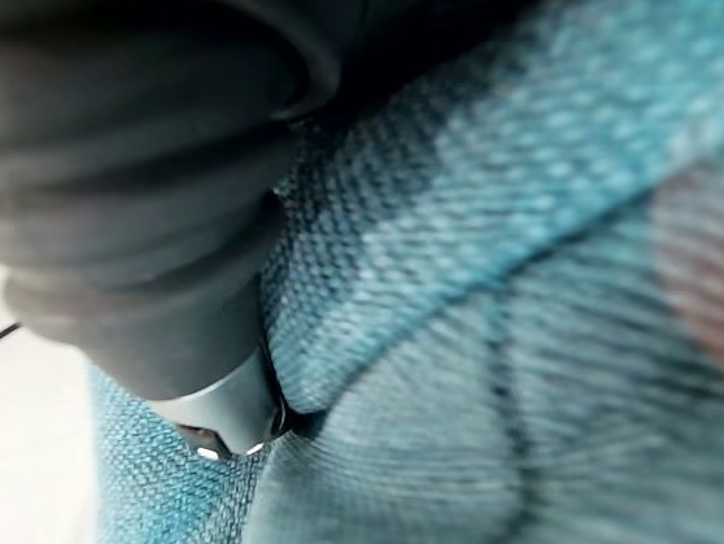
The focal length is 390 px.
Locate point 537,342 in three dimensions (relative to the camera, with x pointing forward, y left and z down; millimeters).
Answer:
(78, -34, 14)

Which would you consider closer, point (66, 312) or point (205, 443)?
point (66, 312)

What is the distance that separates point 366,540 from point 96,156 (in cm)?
9.5

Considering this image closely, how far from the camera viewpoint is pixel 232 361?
8.1 cm

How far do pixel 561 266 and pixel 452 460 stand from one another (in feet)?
0.160

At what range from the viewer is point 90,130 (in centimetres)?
4.3

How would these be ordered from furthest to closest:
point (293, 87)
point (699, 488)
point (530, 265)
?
1. point (530, 265)
2. point (293, 87)
3. point (699, 488)

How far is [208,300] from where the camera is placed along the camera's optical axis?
0.066m

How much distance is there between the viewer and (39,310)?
0.212 feet

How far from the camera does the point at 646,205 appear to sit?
0.073 meters

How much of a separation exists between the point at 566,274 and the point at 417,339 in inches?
1.36

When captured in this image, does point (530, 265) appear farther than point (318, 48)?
Yes

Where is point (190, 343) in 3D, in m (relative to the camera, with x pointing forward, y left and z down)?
(0.073, 0.033, 0.014)

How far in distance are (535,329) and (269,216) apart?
0.180ft

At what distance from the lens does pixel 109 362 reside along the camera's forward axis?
0.075 meters

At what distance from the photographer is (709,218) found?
6.7 centimetres

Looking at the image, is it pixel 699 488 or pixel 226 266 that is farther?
pixel 226 266

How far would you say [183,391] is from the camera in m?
0.082

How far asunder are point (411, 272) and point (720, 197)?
5.3cm

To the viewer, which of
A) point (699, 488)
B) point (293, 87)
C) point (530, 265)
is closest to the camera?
point (699, 488)

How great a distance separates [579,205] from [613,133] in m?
0.015

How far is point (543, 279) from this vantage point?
0.080m

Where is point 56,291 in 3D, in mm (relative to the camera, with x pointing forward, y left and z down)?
(62, 50, 3)
